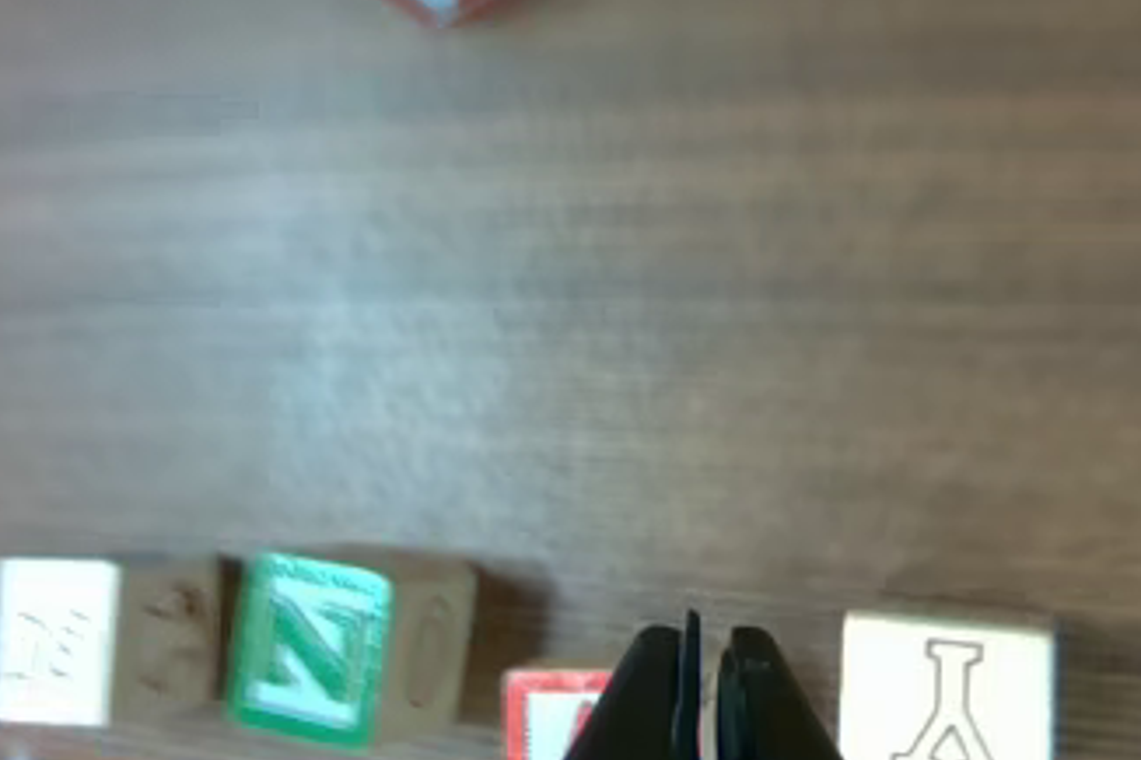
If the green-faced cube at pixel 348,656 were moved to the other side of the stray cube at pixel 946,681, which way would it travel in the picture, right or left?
Right
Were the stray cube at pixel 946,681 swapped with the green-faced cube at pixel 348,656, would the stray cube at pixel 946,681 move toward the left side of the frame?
Yes
